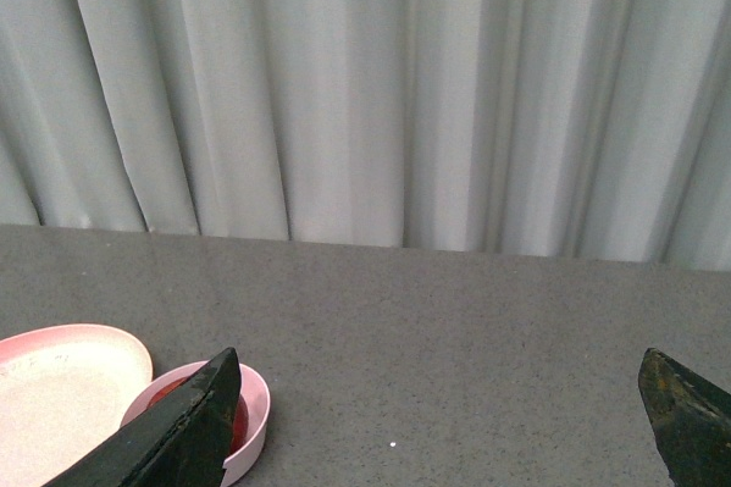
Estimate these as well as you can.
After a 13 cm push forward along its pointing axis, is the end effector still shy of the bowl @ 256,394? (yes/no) Yes
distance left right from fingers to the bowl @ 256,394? 5 in to the left
